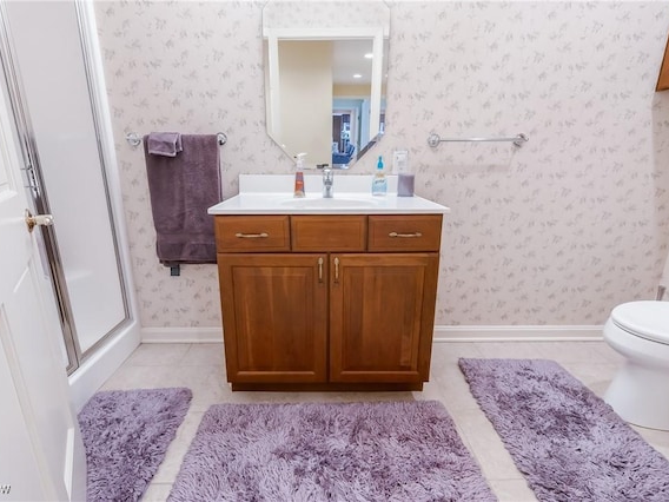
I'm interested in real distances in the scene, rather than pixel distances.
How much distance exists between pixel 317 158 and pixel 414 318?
0.90m

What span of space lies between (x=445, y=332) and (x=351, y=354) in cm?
81

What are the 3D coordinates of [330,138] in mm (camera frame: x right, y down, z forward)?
(-22, -549, 1813)

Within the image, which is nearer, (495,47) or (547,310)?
(495,47)

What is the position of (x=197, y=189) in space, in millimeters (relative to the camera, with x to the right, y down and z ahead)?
(-662, -298, 1764)

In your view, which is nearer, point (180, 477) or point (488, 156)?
point (180, 477)

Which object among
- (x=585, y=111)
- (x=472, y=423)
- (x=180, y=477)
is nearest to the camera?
(x=180, y=477)

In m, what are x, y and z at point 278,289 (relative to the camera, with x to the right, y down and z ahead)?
(-0.22, 0.15, 1.46)

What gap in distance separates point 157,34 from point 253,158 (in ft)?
2.25

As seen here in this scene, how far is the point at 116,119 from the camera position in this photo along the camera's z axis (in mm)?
1758

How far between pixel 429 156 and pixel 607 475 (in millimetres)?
1428

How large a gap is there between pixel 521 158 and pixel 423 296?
95 centimetres

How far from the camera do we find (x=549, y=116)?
184cm

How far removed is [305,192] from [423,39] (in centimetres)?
89

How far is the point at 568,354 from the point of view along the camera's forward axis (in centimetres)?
203

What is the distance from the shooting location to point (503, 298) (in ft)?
6.89

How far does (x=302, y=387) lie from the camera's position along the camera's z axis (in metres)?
1.66

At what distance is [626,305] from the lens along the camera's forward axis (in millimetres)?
1573

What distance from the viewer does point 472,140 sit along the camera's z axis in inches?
71.6

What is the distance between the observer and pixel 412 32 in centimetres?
172

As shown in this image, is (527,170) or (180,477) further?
(527,170)

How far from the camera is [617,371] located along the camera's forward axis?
171cm

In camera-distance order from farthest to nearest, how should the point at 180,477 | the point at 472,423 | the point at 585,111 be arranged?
1. the point at 585,111
2. the point at 472,423
3. the point at 180,477
